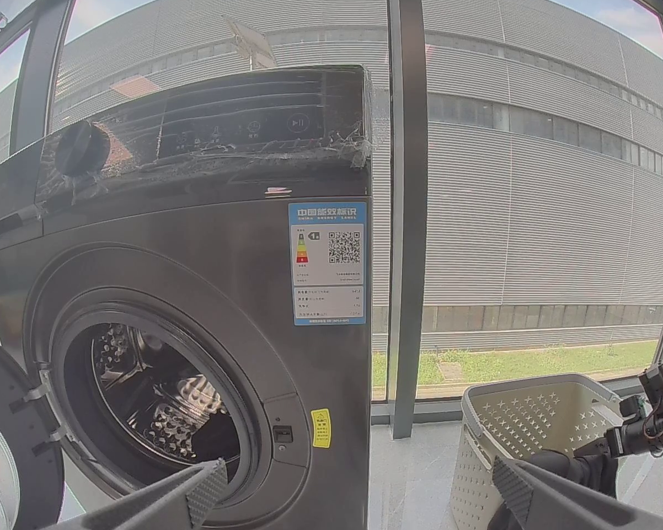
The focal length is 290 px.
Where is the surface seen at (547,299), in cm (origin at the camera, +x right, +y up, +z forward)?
(80.8, -9.8, 89.6)

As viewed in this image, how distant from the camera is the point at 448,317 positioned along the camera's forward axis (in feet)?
3.043

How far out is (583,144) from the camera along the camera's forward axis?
802mm

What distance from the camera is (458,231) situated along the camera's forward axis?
88.4 cm

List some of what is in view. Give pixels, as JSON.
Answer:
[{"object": "drum", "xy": [156, 404]}]

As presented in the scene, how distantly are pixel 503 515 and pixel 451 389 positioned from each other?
2.257 feet

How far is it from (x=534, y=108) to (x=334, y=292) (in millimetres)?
1034

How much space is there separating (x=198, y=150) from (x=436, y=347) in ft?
3.092

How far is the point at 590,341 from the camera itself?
91.1cm

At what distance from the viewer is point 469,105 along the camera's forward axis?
0.809 m

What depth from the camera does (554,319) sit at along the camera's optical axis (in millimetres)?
906

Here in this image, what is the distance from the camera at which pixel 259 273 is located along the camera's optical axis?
0.837 ft

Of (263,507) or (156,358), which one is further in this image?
(156,358)

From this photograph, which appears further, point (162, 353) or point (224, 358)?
point (162, 353)

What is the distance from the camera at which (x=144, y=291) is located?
271 mm

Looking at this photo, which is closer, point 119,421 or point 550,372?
point 119,421

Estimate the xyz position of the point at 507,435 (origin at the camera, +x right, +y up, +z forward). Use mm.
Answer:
(447, -417, 557)

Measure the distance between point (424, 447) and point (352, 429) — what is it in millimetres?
713
